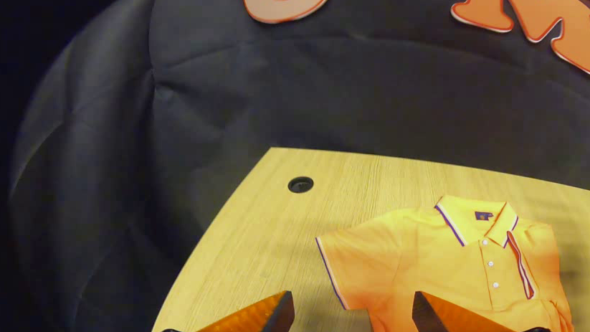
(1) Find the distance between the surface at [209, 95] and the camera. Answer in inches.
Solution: 21.9
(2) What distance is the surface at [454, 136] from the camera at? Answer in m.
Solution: 0.416
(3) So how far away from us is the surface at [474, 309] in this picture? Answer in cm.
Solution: 18.1
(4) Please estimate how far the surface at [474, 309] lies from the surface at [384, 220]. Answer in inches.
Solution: 9.3
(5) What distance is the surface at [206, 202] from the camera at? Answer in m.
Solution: 0.745
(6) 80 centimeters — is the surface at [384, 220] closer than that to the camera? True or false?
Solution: True
